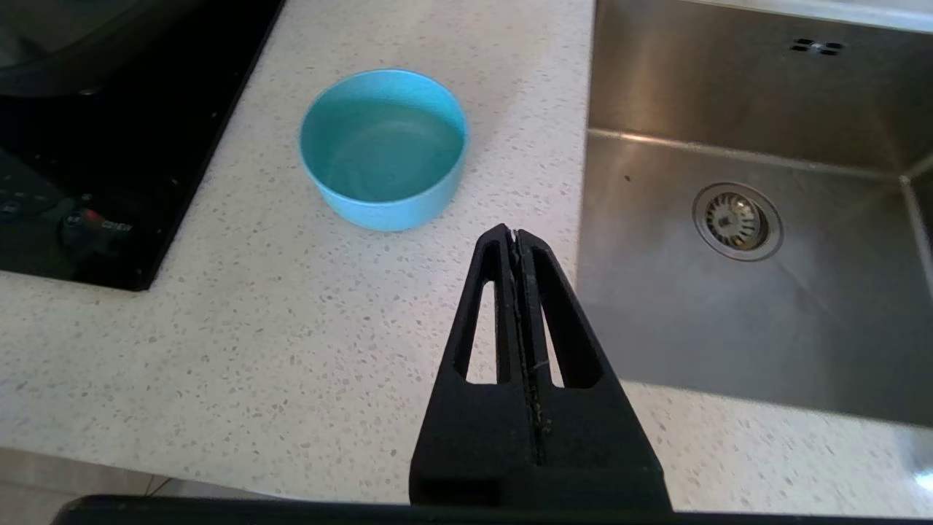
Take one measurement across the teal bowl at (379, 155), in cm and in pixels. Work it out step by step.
Real span ≈ 12.0 cm
Edge pixels: (364, 227), (398, 69)
Span in the image = √((398 - 364)² + (227 - 69)²) = 162 px
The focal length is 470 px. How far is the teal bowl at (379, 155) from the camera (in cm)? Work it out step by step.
Distance from the camera = focal length · real span / span in the image = 470 · 12.0 / 162 = 34.8 cm
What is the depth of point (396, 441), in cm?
29.9
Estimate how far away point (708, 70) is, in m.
0.490
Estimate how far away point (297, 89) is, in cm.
42.0
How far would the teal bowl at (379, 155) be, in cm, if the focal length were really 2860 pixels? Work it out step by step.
Distance from the camera = focal length · real span / span in the image = 2860 · 12.0 / 162 = 211.9 cm
